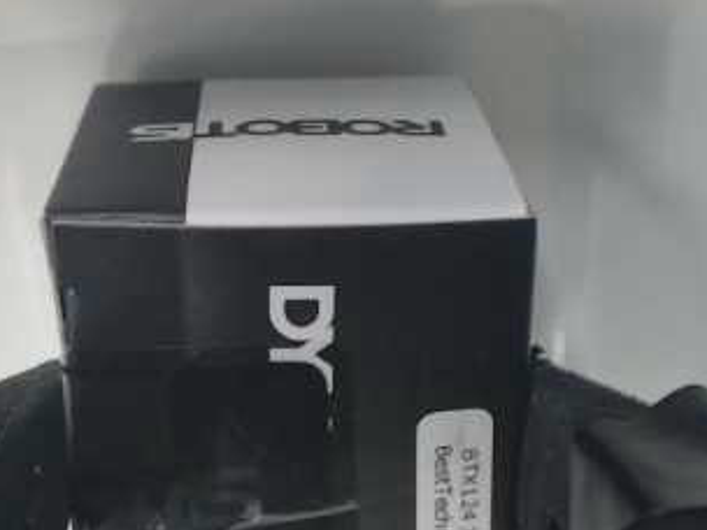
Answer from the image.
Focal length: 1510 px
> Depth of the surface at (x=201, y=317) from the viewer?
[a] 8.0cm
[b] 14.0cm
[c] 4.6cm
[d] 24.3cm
[b]
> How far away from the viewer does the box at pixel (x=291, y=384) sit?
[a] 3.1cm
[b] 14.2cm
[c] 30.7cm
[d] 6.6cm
[b]
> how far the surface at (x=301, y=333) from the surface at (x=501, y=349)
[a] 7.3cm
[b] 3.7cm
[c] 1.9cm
[c]
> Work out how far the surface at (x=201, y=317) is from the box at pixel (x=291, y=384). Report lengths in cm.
1.1cm
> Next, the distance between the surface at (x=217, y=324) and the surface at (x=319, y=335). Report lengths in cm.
1.0cm
